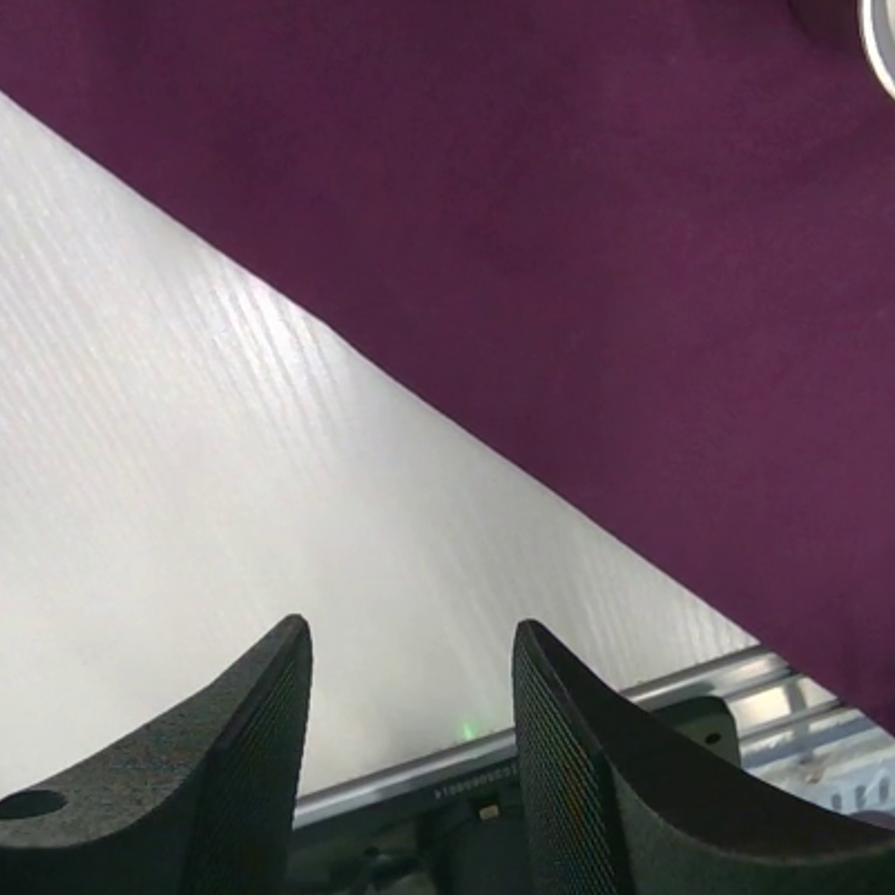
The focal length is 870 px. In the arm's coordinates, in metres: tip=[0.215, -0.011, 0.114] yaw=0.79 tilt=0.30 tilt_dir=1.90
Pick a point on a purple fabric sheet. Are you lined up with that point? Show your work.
Purple fabric sheet: pixel (786, 320)
Where the gripper would land: (361, 374)
Offset right in the image ≈ 0.120 m
Offset up in the image ≈ 0.011 m
Image right, in the arm's axes = (cos(yaw), sin(yaw)) = (cos(0.79), sin(0.79)) = (0.704, 0.710)
Image up, in the arm's axes = (-sin(yaw), cos(yaw)) = (-0.710, 0.704)
Move = offset right * image right + offset up * image up = 0.120 * (0.704, 0.710) + 0.011 * (-0.710, 0.704) = (0.077, 0.093) m
Target = tip + move = (0.215, -0.011) + (0.077, 0.093) = (0.292, 0.082) m
Length of the move = sqrt(0.077^2 + 0.093^2) = 0.121 m
Lined up (within 0.02 m)? 0.121 >= 0.02, so no
